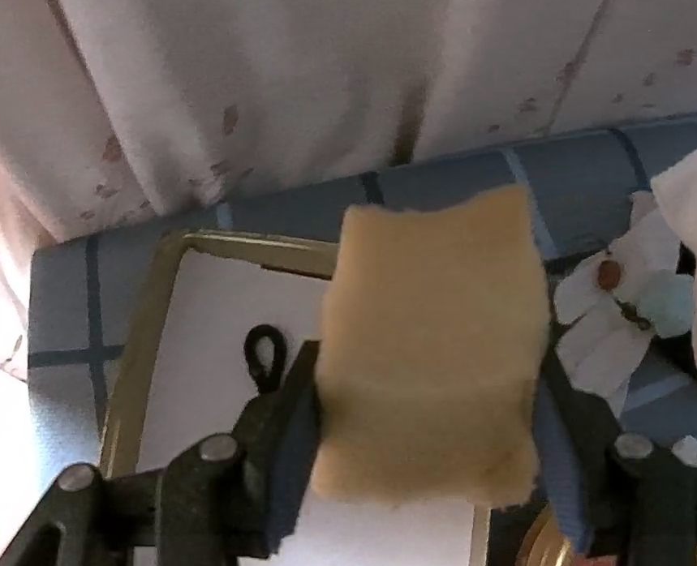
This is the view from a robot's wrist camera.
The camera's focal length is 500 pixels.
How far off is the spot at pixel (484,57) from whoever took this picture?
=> 25.1 cm
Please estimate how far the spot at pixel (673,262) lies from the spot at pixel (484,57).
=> 18.5 cm
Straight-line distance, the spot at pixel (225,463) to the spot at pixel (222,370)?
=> 21.2 cm
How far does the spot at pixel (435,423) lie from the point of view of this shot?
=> 10.1 cm
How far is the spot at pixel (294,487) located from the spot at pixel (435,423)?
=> 3.3 cm
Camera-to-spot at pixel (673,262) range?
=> 27.8 cm
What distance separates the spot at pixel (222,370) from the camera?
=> 28.4 cm
